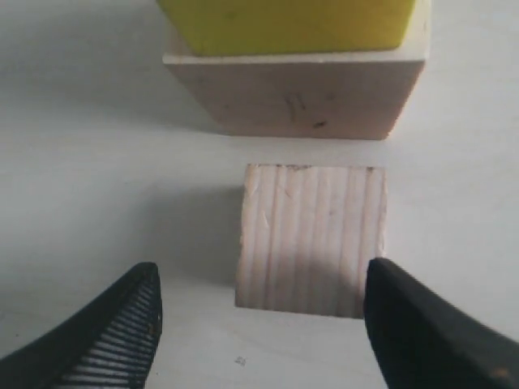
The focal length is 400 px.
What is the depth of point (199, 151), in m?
0.200
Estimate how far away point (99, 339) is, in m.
0.079
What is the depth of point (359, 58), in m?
0.109
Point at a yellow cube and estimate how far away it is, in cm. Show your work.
Location: (216, 27)
Edge pixels: (176, 27), (405, 27)
Size in the image = 405 - 176 = 229 px
Physical size: about 5.7 cm
Distance from the camera = focal length * physical size / size in the image = 400 * 5.7 / 229 = 10.0 cm
